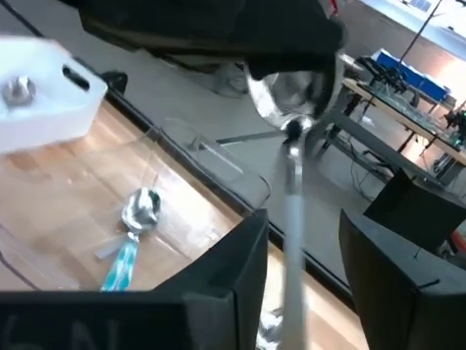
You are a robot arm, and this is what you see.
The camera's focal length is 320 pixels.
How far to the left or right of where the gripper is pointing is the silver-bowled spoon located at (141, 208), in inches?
6.9 inches left

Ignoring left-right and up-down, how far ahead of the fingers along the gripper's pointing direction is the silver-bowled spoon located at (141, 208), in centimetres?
roughly 24.2 centimetres

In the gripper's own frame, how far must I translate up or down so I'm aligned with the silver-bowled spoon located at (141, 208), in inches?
4.7 inches down

